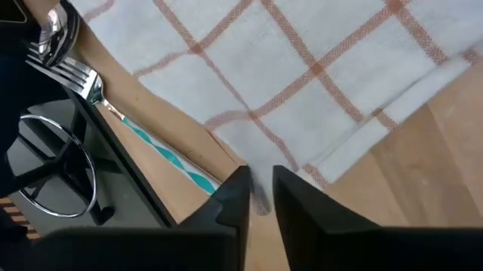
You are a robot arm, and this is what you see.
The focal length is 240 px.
1. After mirroring the image top-to-bottom, on which side of the gripper, right or left, would the fork at (72,74) sit?
A. left
B. right
A
2. Shifting the gripper to the camera's left: is that moving closer to the fork at (72,74)?
A. no
B. yes
B
